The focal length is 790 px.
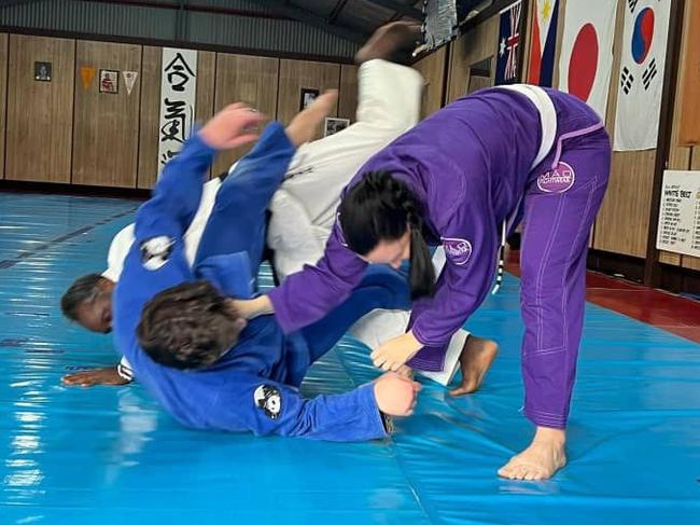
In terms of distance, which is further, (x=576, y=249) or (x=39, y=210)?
(x=39, y=210)

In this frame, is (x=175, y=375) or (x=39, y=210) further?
(x=39, y=210)

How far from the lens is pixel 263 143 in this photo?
8.41 feet

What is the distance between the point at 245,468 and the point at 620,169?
529cm

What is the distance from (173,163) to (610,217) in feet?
16.5

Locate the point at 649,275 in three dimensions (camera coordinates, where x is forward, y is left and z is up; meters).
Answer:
(5.58, -2.11, -0.09)

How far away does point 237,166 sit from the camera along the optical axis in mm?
2553

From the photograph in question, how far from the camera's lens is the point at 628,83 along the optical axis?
6027 mm

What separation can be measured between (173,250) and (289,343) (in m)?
0.38

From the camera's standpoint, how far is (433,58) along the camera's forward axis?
40.9ft

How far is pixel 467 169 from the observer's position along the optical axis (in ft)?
5.04

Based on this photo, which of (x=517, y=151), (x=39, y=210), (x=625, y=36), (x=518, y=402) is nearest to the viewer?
(x=517, y=151)

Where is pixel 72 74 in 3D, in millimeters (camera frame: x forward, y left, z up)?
(13922, 4862, 3285)

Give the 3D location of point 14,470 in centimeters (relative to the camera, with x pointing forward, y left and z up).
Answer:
(156, 66, -41)

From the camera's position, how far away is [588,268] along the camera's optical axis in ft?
22.3

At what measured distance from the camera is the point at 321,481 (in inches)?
62.1

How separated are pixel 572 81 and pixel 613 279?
196cm

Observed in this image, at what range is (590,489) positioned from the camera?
5.27ft

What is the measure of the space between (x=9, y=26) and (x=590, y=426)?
46.6ft

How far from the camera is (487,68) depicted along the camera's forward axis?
10.2 m

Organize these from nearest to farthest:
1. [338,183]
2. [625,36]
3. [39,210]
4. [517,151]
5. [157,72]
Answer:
1. [517,151]
2. [338,183]
3. [625,36]
4. [39,210]
5. [157,72]

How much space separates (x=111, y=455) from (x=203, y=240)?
28.0 inches
